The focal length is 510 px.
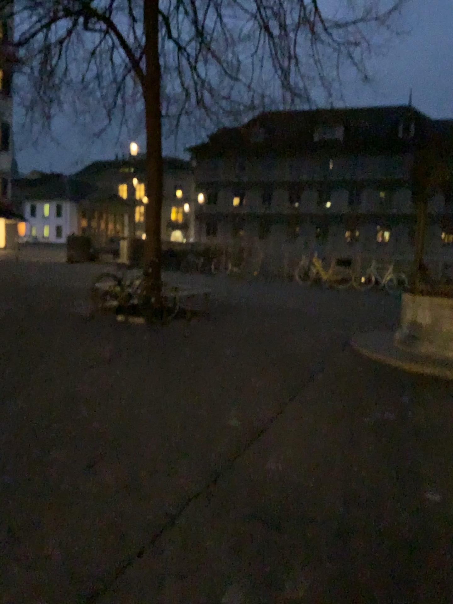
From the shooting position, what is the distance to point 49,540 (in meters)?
2.16

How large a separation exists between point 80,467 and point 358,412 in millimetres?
2316

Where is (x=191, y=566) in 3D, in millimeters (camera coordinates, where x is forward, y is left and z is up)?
(2057, 140, -1098)

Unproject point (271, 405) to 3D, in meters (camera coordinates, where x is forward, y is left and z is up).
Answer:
(4.20, -0.38, -0.91)

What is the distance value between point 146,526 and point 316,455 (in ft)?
4.31

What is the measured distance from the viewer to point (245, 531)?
7.63ft

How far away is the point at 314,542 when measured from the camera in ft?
7.43

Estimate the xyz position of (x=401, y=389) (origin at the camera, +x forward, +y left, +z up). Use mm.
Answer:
(4961, -1715, -918)

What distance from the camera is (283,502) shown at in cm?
260

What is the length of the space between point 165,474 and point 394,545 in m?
1.22

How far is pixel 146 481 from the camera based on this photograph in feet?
8.94

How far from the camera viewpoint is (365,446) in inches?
136

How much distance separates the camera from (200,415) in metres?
3.84

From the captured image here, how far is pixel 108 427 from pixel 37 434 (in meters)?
0.45

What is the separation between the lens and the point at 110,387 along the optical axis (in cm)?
430

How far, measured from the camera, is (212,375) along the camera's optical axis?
494 centimetres
